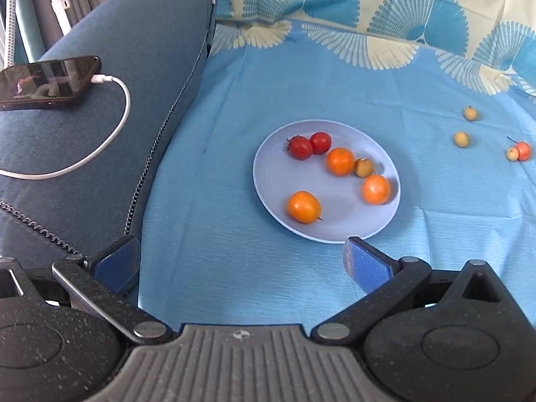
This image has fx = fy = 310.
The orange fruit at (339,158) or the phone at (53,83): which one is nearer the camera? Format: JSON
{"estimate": "phone"}
